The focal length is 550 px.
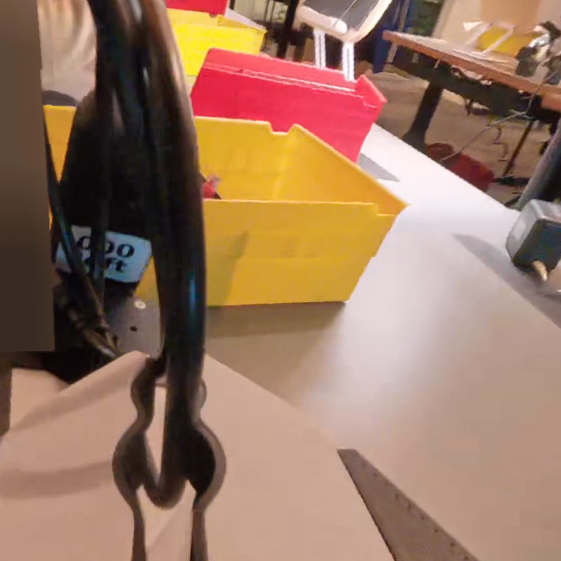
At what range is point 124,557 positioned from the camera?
2.59 inches

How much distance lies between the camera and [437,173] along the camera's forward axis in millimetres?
1048

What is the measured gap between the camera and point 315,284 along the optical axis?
1.714ft

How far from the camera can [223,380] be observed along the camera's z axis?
0.369 ft

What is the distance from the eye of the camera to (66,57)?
75.6 cm

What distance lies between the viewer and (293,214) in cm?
45.8

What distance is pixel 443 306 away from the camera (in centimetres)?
60.2
